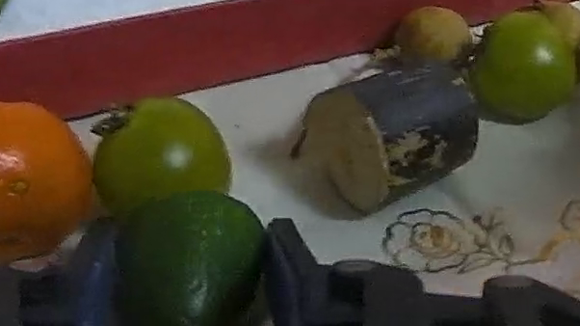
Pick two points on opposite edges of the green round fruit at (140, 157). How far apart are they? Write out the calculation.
Physical size ≈ 3.3 cm
Edges: (93, 171), (222, 135)
Size in pixels = √((222 − 93)² + (171 − 135)²) = 134 px
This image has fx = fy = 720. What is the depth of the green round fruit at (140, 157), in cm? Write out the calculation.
Depth = focal length × physical size ÷ size in pixels = 720 × 3.3 ÷ 134 = 17.7 cm
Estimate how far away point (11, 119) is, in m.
0.163
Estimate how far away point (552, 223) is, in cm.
17.1
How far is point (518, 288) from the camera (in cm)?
8.9
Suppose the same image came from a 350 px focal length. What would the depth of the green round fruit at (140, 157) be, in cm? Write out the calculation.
Depth = focal length × physical size ÷ size in pixels = 350 × 3.3 ÷ 134 = 8.6 cm
